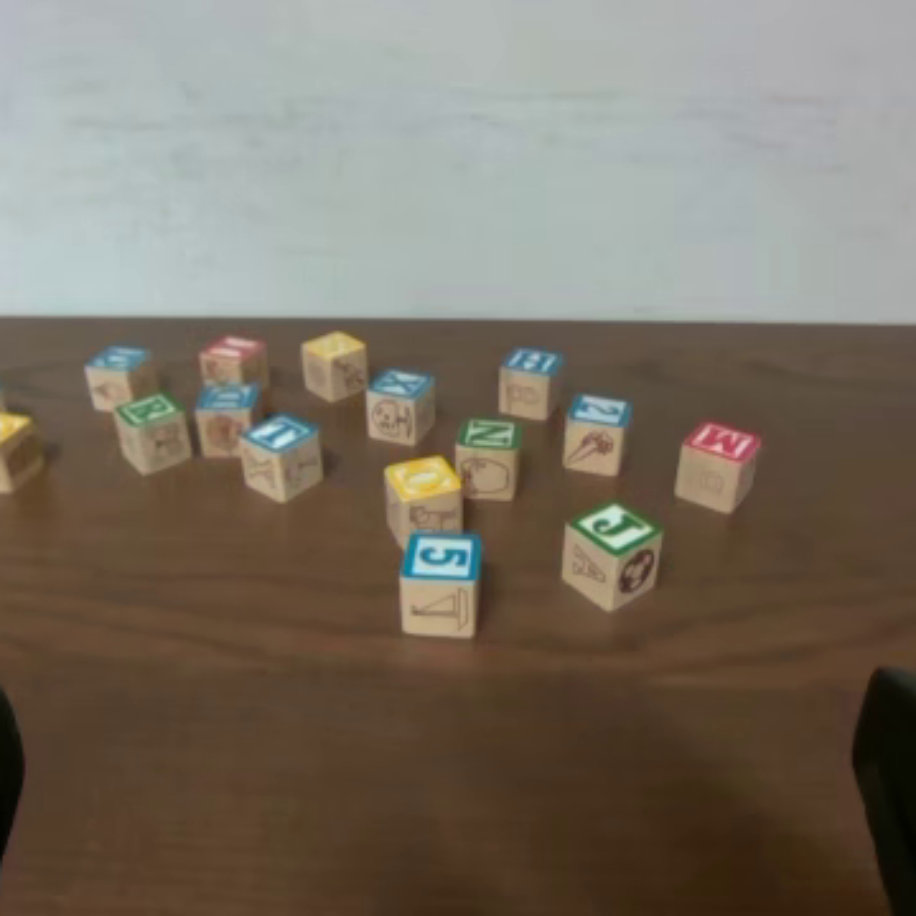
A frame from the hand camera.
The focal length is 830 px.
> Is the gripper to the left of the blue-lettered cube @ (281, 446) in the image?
No.
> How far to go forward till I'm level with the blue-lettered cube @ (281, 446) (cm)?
Approximately 30.4 cm.
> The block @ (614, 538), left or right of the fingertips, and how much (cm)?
Right by 7.9 cm.
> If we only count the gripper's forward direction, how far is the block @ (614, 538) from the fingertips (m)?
Approximately 0.228 m.
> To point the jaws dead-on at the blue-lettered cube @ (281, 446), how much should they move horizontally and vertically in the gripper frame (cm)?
Left by 7.2 cm, down by 9.6 cm.
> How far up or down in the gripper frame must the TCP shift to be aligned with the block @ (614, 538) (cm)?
Down by 10.4 cm.
